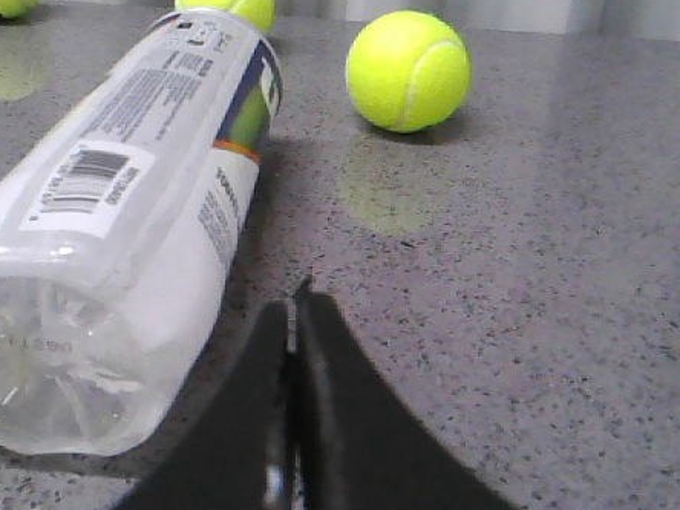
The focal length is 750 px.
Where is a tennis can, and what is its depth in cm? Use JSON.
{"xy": [112, 227], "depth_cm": 18.3}
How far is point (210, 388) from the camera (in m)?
0.232
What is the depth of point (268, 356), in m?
0.093
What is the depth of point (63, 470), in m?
0.201
